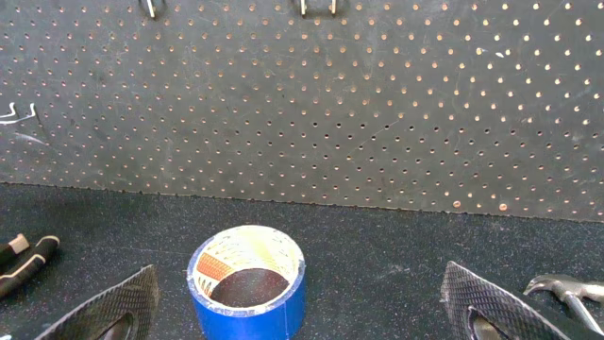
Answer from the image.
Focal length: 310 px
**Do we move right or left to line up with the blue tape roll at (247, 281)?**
Left, I think.

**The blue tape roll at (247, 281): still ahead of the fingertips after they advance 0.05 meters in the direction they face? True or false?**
True.

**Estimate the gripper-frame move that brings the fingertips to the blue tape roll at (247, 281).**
The gripper should go 0.051 meters to the left, 0.149 meters down and 0.129 meters forward.

